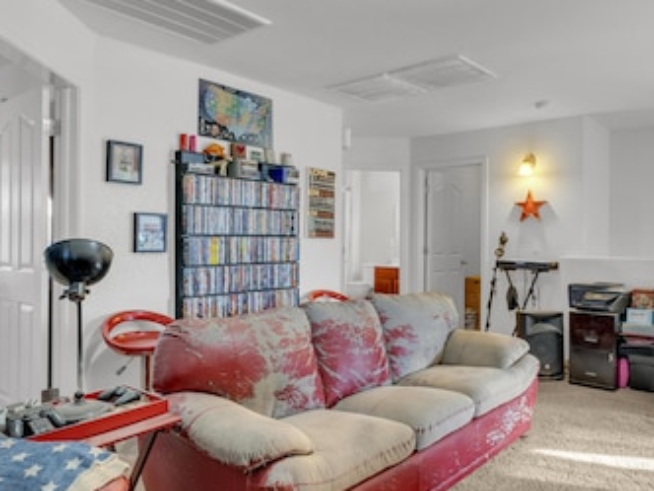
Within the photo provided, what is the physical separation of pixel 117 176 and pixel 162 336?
1370mm

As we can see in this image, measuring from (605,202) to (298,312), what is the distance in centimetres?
388

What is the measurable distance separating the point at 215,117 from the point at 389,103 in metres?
1.53

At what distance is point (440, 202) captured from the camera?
21.1 feet

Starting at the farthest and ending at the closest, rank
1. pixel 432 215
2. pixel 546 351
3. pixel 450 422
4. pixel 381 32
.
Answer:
pixel 432 215 > pixel 546 351 > pixel 381 32 > pixel 450 422

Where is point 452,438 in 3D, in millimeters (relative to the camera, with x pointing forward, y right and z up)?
(2458, 597, -906)

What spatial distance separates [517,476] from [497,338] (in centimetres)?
86

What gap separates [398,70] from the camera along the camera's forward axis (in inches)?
144

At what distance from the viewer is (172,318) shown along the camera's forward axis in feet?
11.9

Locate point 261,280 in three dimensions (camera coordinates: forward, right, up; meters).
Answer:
(4.14, -0.48, -0.27)

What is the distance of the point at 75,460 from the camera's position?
1.39 m

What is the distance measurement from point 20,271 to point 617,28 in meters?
3.53

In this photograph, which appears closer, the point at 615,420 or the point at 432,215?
the point at 615,420

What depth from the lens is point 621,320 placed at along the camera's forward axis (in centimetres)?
426

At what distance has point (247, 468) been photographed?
1750 mm

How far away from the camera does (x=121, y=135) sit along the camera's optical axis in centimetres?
342

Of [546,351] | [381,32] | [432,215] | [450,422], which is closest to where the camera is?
[450,422]

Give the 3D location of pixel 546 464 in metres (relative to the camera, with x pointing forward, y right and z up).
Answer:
(2.79, 1.20, -1.19)

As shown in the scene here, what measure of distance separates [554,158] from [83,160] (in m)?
4.00

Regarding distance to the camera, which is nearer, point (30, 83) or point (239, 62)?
point (30, 83)

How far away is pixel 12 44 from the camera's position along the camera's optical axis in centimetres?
248

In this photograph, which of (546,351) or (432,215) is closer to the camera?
(546,351)

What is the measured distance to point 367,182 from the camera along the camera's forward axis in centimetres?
761
